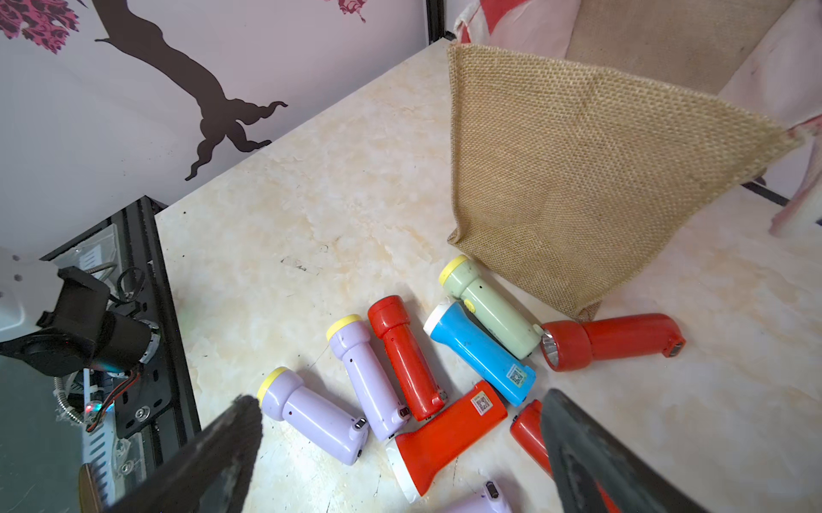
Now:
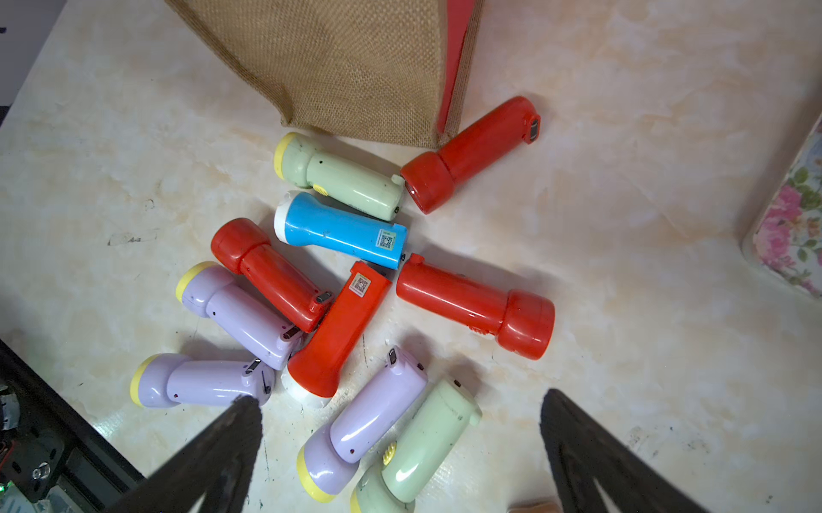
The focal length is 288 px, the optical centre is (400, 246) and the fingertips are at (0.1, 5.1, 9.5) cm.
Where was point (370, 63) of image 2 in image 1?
[556, 244]
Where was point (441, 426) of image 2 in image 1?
out of view
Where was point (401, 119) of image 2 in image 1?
[553, 284]
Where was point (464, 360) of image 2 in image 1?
out of view
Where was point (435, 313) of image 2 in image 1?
[541, 467]
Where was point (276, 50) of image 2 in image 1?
[493, 209]
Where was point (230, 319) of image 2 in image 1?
[361, 371]
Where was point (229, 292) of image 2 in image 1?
[367, 349]
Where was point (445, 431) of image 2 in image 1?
out of view
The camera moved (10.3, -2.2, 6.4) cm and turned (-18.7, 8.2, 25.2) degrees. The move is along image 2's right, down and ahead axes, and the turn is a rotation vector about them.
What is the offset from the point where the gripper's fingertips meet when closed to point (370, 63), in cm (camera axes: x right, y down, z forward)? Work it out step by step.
Match in image 1: (556, 244)
Lens distortion: small
With the camera's turn undone = (556, 244) rotated by (18.7, -8.2, -25.2) degrees = (482, 91)
Disparity in x = 482 - 370 = 112 px
Pixels from centre = 482 - 400 = 82 px
Depth = (focal length * move right - pixels from centre * move ahead) / disparity = (288 * 10.3 - 82 * 6.4) / 112 = (2966.4 - 524.8) / 112 = 2441.6 / 112 = 21.8 cm
Right of the camera ~ -2.2 cm
Down from the camera ~ -13.0 cm
Offset = (right, down, depth) - fingertips = (-2.2, -13.0, 21.8) - (0.1, 5.1, 9.5) = (-2.3, -18.1, 12.3) cm
Between the fingers? no
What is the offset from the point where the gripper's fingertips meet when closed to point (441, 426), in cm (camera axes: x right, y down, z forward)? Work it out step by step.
Match in image 1: out of view, so can't triangulate
Depth by eye ~ 22.1 cm
Right of the camera ~ 3.1 cm
Down from the camera ~ 12.9 cm
Offset = (right, down, depth) - fingertips = (3.1, 12.9, 22.1) - (0.1, 5.1, 9.5) = (3.0, 7.8, 12.6) cm
Between the fingers? no
